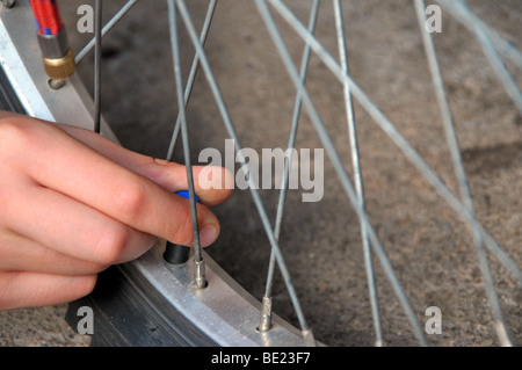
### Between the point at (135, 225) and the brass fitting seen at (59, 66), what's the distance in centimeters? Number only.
6.8

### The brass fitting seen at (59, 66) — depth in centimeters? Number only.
32.4

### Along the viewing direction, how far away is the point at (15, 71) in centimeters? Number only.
32.6

